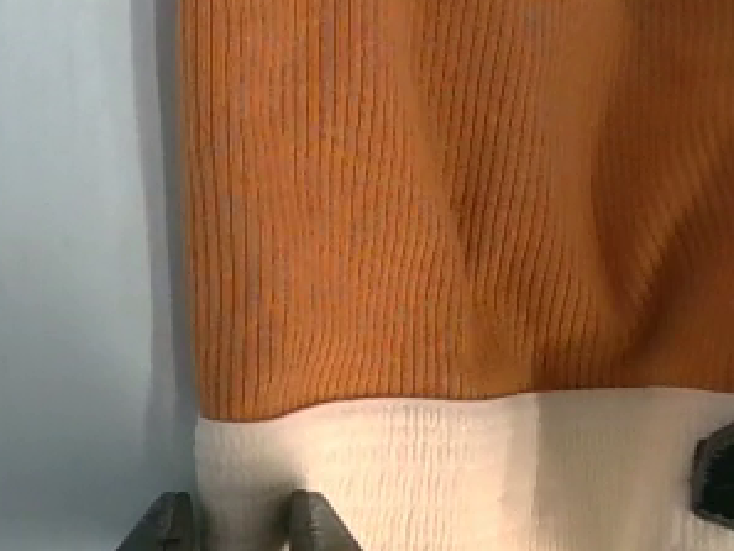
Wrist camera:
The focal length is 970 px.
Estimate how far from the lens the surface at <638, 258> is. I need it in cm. 17.1
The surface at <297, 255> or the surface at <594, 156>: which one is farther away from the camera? surface at <594, 156>
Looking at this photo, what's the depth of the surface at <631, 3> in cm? 17.5
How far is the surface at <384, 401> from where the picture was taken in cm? 15.2
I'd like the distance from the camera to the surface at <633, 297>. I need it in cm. 17.1
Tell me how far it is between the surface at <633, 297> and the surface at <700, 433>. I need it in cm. 2.6
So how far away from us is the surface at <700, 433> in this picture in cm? 16.6
